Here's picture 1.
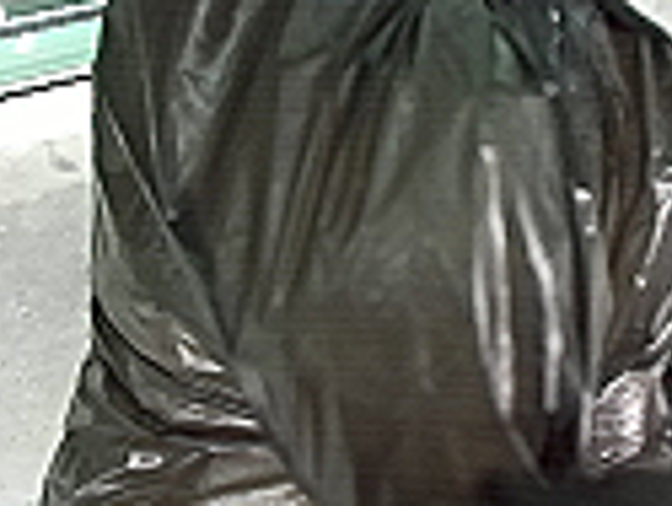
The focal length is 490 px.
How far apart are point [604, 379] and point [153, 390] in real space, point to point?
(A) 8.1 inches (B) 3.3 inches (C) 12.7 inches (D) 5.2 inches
(D)
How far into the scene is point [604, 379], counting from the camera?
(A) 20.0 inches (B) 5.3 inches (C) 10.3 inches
(B)
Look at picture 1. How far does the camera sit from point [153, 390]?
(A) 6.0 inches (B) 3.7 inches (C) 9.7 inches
(A)
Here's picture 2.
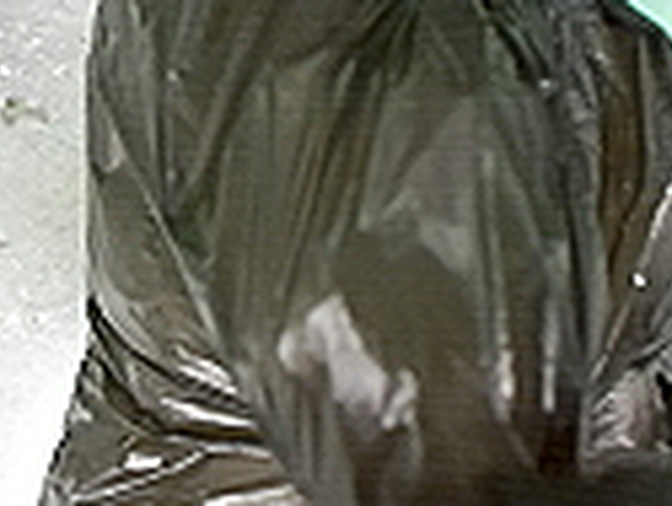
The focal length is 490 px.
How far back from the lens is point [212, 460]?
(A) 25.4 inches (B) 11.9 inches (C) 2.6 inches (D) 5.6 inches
(D)
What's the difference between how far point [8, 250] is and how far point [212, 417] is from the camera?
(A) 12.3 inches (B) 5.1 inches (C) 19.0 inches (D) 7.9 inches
(C)
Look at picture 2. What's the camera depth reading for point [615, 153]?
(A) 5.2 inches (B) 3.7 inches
(A)
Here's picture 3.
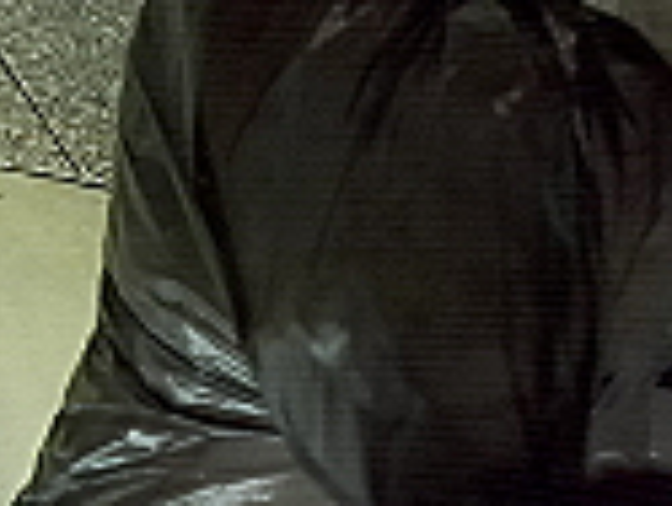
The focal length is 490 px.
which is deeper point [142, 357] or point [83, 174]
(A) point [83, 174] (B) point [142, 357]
(A)
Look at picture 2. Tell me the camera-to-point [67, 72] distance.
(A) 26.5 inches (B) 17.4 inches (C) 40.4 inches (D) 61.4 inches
(A)
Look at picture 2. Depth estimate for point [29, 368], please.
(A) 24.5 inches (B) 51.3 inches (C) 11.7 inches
(A)
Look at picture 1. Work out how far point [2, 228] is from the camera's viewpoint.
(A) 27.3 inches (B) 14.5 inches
(A)
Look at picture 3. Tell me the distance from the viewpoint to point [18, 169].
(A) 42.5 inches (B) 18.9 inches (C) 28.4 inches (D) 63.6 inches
(C)
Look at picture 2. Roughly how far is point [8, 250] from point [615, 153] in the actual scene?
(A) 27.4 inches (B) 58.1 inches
(A)
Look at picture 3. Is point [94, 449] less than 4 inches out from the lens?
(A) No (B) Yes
(A)
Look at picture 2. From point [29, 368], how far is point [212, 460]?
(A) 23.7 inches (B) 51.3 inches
(A)
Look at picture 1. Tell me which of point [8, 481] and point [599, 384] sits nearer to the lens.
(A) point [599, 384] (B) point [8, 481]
(A)
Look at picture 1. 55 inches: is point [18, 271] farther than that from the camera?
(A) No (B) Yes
(A)
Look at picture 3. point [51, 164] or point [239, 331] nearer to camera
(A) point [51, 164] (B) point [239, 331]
(B)
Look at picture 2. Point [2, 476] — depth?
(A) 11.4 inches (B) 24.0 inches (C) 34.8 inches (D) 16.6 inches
(B)
